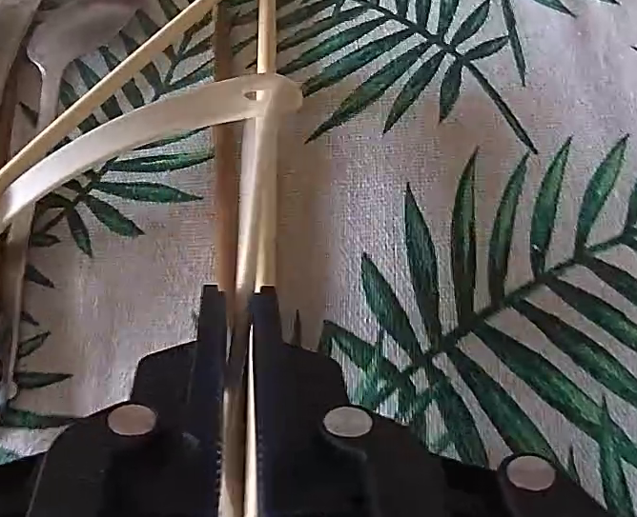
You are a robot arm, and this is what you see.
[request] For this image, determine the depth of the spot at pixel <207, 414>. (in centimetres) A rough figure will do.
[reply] That's 9 cm.
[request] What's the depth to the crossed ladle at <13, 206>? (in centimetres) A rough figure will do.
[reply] That's 14 cm.
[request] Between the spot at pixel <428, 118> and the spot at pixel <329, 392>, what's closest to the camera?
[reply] the spot at pixel <329, 392>
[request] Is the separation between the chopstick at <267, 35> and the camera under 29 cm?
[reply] yes
